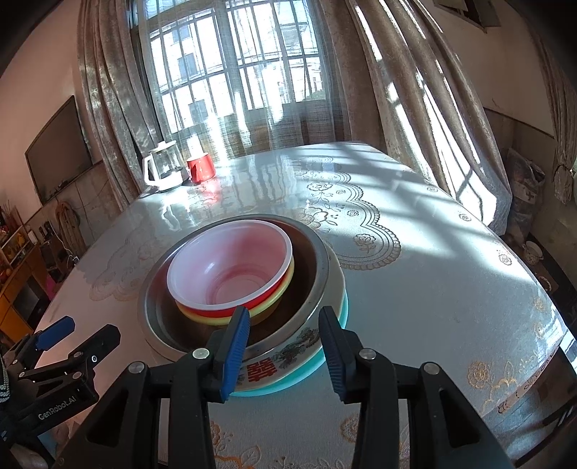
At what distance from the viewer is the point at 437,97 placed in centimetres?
66.1

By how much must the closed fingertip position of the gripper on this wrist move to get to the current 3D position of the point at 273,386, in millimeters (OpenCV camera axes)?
(-9, 69, 23)

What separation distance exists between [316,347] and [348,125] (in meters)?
1.107

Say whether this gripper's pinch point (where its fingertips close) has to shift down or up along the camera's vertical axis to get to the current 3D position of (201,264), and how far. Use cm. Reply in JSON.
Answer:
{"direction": "up", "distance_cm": 2.3}

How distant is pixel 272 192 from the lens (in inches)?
19.52

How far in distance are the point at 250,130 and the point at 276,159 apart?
47.5 centimetres

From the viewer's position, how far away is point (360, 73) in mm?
720

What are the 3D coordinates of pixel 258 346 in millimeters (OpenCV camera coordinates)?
(-16, 61, 133)

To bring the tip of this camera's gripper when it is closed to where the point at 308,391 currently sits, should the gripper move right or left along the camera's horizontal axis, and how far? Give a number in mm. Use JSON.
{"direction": "right", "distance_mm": 20}

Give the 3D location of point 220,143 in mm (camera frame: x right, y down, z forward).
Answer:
(-344, -593, 1082)

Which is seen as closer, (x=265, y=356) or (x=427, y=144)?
(x=265, y=356)

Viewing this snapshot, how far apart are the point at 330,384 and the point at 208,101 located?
52.42 inches

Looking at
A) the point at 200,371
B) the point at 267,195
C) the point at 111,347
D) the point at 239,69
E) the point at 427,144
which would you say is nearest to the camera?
the point at 200,371

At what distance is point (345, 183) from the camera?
471mm

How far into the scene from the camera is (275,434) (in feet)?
0.436

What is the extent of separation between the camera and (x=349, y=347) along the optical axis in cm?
8.1

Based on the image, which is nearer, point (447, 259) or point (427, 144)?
point (447, 259)

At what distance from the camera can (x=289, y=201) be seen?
0.443 meters

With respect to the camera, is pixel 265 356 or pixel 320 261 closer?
pixel 265 356

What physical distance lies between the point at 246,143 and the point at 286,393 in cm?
117.3

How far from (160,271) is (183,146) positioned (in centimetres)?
111.4

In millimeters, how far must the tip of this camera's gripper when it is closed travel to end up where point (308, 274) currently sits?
58

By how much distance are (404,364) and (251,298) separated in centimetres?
14.8

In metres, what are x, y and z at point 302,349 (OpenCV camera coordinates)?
(0.013, 0.069, 0.146)

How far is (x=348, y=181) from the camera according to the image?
18.85 inches

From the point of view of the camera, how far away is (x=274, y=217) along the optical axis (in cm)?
23.4

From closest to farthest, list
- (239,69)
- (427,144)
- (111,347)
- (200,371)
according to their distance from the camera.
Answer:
(200,371) → (111,347) → (427,144) → (239,69)
